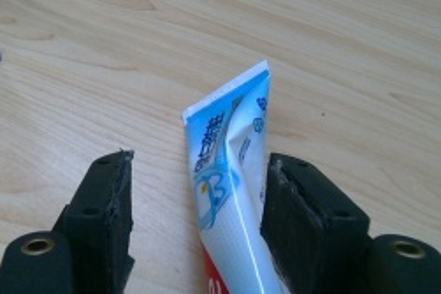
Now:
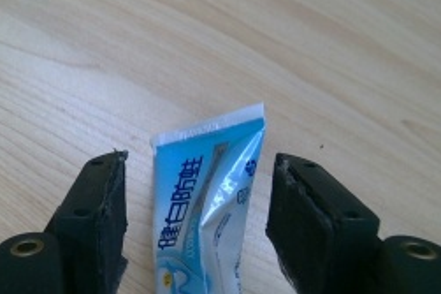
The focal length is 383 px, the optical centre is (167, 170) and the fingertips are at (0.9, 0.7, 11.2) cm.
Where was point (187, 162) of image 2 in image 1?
[212, 119]
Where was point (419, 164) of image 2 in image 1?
[410, 124]
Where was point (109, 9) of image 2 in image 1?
[142, 32]
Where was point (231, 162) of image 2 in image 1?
[246, 105]
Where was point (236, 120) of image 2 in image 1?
[247, 77]
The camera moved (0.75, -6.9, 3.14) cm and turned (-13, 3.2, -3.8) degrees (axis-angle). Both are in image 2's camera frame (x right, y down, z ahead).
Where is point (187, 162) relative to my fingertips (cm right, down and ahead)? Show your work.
In image 1: (212, 119)
Lens distortion: small
Corrected for the turn = (212, 119) rotated by (13, -3.2, 3.8) degrees = (199, 29)
Parallax in y = 29 - 162 = -133 px
Pixels from centre = 29 - 170 = -141 px
Depth = (focal length * move down - pixels from centre * move ahead) / parallax = (383 * (-6.9) - (-141) * 3.14) / (-133) = (-2642.7 - (-442.74)) / (-133) = -2199.96 / (-133) = 16.5 cm
Right of the camera = (x - centre x) * depth / focal length = (187 - 167) * 16.5 / 383 = 0.9 cm
Down from the camera = (y - centre y) * depth / focal length = (162 - 170) * 16.5 / 383 = -0.3 cm
Offset = (right, down, depth) - fingertips = (0.9, -0.3, 16.5) - (0.9, 0.7, 11.2) = (0.0, -1.0, 5.3) cm
Would the fingertips close on that exact spot? no
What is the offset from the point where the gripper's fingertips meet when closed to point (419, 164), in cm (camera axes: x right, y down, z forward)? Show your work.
In image 1: (410, 124)
Lens distortion: small
Corrected for the turn = (410, 124) rotated by (13, -3.2, 3.8) degrees = (397, 51)
Parallax in y = 51 - 164 = -113 px
Pixels from centre = 51 - 170 = -119 px
Depth = (focal length * move down - pixels from centre * move ahead) / parallax = (383 * (-6.9) - (-119) * 3.14) / (-113) = (-2642.7 - (-373.66)) / (-113) = -2269.04 / (-113) = 20.1 cm
Right of the camera = (x - centre x) * depth / focal length = (419 - 167) * 20.1 / 383 = 13.2 cm
Down from the camera = (y - centre y) * depth / focal length = (164 - 170) * 20.1 / 383 = -0.3 cm
Offset = (right, down, depth) - fingertips = (13.2, -0.3, 20.1) - (0.9, 0.7, 11.2) = (12.3, -1.0, 8.9) cm
Would the fingertips close on that exact spot? no
